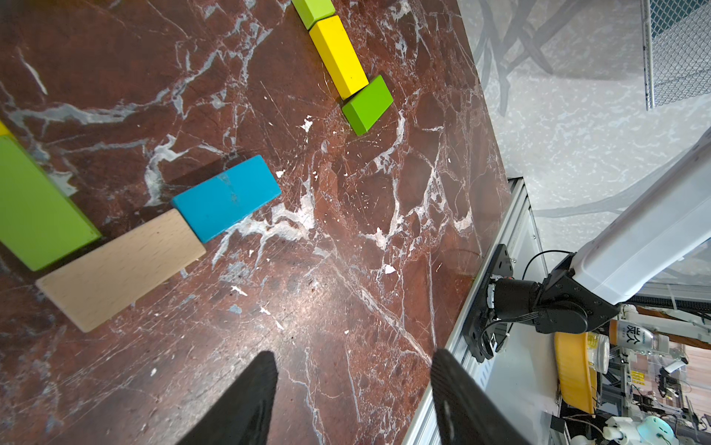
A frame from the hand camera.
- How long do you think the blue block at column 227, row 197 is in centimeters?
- 5.9 cm
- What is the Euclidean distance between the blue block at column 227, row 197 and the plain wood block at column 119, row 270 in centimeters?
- 6.2 cm
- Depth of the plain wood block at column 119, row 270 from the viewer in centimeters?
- 12.3 cm
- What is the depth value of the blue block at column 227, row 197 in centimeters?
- 15.7 cm
